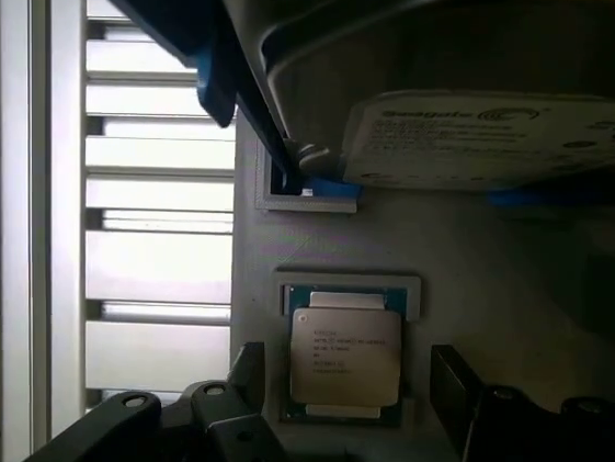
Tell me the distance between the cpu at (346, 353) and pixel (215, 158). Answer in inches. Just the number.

4

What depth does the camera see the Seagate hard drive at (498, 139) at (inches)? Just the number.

3

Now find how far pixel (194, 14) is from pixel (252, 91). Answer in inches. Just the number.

1

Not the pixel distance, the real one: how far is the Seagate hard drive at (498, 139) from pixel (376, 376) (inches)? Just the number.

4

